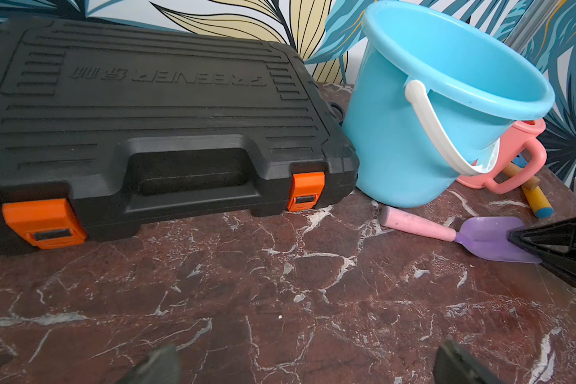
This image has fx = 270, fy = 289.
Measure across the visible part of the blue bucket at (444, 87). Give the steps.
Physical span ≈ 22.7 cm
Edges: (432, 199), (465, 23)
Span in the image = √((465 - 432)² + (199 - 23)²) = 179 px
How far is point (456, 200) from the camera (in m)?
0.434
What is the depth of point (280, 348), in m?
0.243
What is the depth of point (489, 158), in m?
0.314
